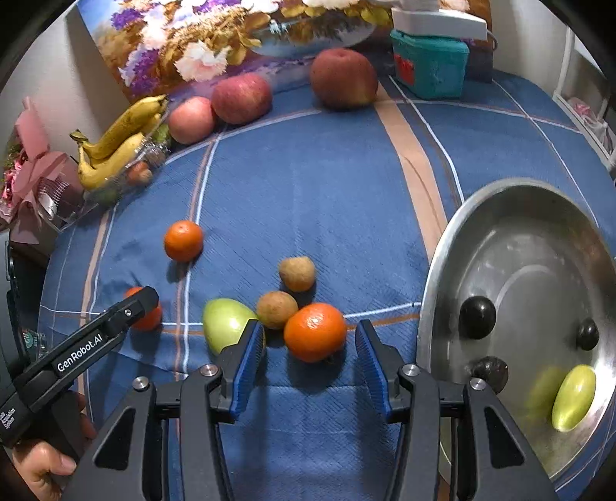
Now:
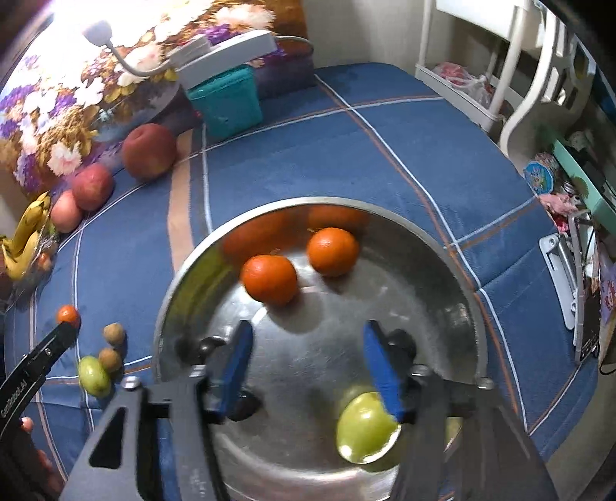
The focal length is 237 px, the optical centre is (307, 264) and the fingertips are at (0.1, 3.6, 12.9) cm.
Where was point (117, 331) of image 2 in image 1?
[311, 269]
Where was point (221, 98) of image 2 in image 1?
[447, 59]
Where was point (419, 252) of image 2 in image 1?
[601, 264]
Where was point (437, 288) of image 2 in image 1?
[607, 293]
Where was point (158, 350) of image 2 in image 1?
[431, 305]
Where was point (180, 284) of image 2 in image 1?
[461, 227]
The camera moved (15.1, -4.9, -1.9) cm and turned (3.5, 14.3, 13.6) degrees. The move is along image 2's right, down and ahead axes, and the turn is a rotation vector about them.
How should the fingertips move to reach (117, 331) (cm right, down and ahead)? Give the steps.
Match in image 1: (311, 269)
Lens distortion: too large to triangulate
Estimated depth: about 16.6 cm
Right of the camera: about -18.3 cm
Down from the camera: about 6.4 cm
From the fingertips = (right, down, depth) - fingertips = (-18.3, 6.4, 16.6) - (0.1, 3.6, 12.9) = (-18.4, 2.8, 3.7) cm
If I closed now, would that point be between the fingertips? no
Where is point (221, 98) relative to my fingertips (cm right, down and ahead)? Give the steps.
Match in image 1: (447, 59)
Lens distortion: too large to triangulate
Estimated depth: about 21.0 cm
Right of the camera: about -10.0 cm
Down from the camera: about -19.1 cm
From the fingertips = (right, down, depth) - fingertips = (-10.0, -19.1, 21.0) - (0.1, 3.6, 12.9) = (-10.1, -22.7, 8.1) cm
If I closed now, would that point be between the fingertips? no
